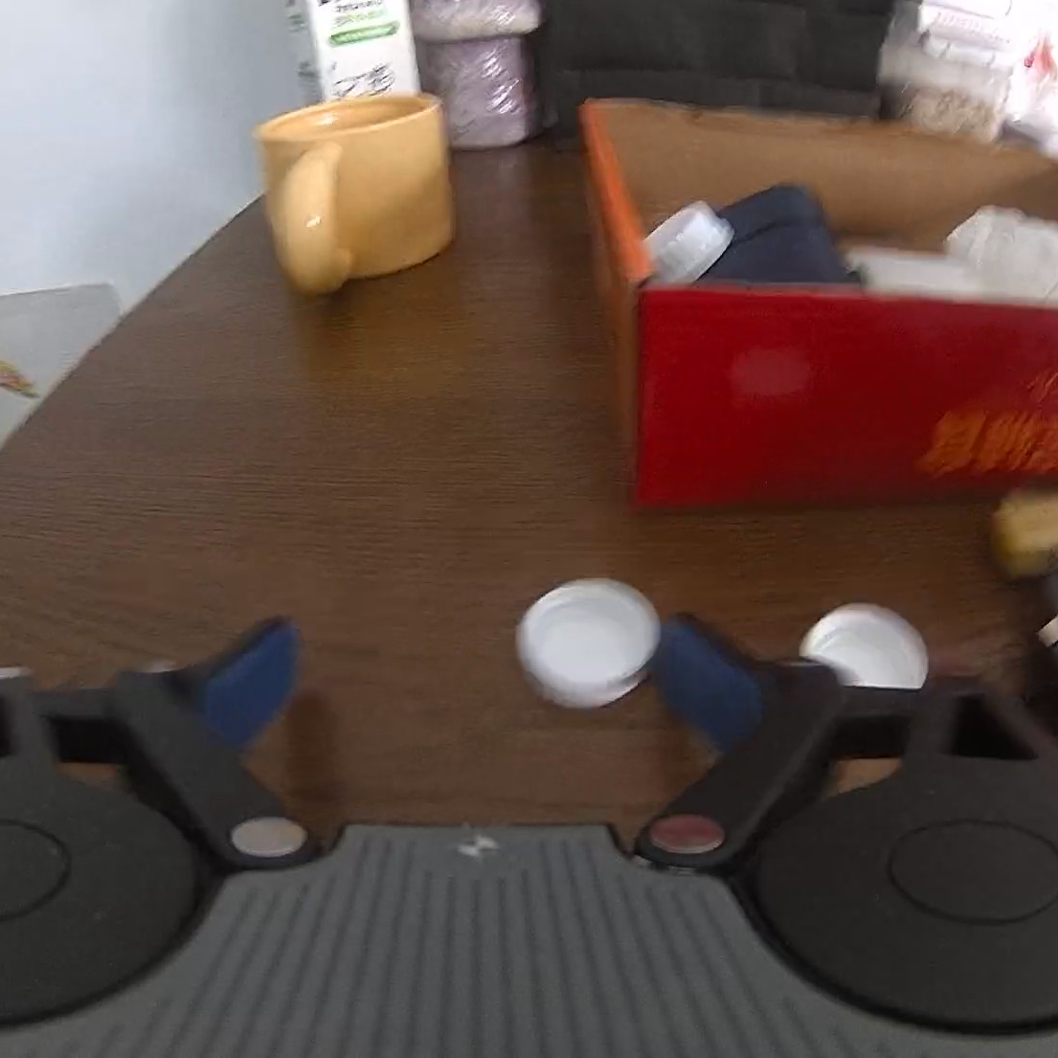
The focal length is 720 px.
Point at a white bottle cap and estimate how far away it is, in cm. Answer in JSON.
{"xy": [588, 641], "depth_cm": 15.4}
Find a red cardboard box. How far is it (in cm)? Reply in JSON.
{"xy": [753, 394], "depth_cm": 17.1}
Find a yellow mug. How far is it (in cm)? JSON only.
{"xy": [359, 199], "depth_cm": 31.6}
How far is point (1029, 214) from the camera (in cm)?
32.8
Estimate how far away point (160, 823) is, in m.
0.057
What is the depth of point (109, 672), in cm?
16.9
